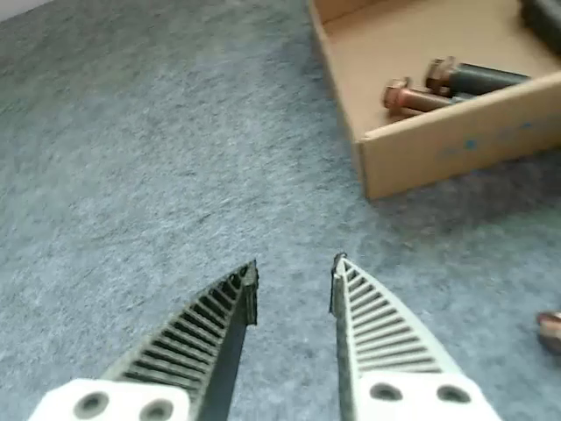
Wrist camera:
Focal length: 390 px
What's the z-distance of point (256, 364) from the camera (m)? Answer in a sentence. From the viewpoint of this photo, point (256, 364) is 0.184 meters away.
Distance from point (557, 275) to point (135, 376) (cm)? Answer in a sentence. distance from point (135, 376) to point (557, 275) is roughly 16.7 centimeters
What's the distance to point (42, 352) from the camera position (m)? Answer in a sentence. From the lens, point (42, 352) is about 0.221 meters away.
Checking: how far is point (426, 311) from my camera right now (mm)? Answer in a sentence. Seen from the camera, point (426, 311) lies at a depth of 173 millimeters.
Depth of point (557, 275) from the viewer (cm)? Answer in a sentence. The depth of point (557, 275) is 16.5 centimeters.
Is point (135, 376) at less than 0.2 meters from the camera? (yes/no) yes
